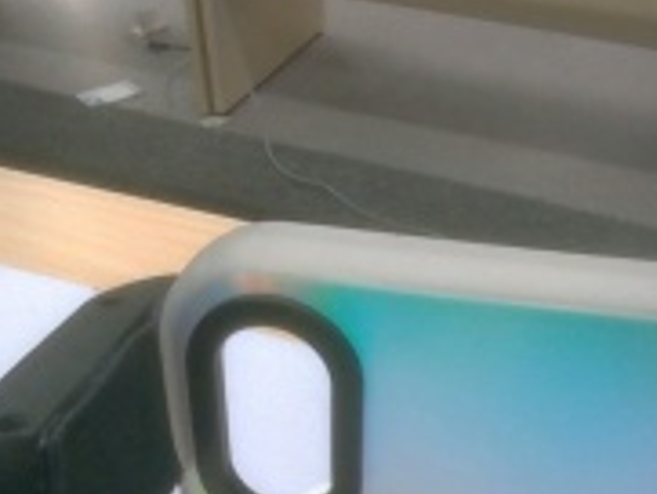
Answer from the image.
Input: Report the depth value at the translucent phone case at (x=513, y=466). Tell me briefly.
Output: Its depth is about 0.08 m.
Input: What is the depth value of the point at (x=96, y=45)? Tell me briefly.
Output: I'd say 2.17 m.
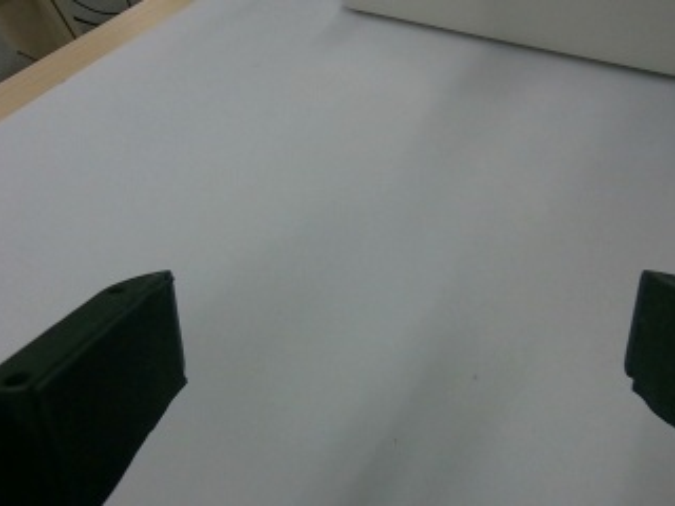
Input: Report the depth value at the white tray at (x=553, y=26). Tell me briefly.
Output: Its depth is about 0.28 m.
Input: What is the depth value of the point at (x=321, y=359)? Tell me briefly.
Output: I'd say 0.19 m.
